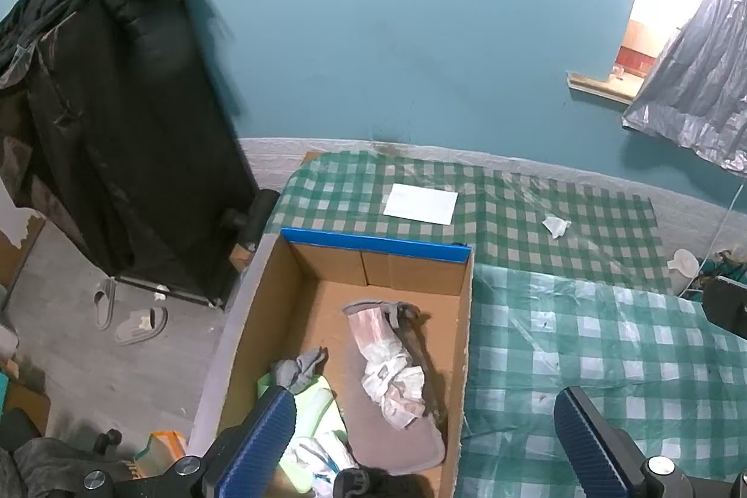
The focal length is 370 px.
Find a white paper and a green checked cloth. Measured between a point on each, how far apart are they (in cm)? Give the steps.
White paper: at (410, 202), depth ≈ 102.8 cm
Green checked cloth: at (610, 243), depth ≈ 97.0 cm
Difference across the image ≈ 59.2 cm
Depth difference = 102.8 − 97.0 = 5.8 cm
Distance = √(difference across the image² + depth difference²) = √(59.2² + 5.8²) = 59.5 cm
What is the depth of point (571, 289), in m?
0.50
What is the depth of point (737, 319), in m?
0.10
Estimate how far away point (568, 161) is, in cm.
101.0
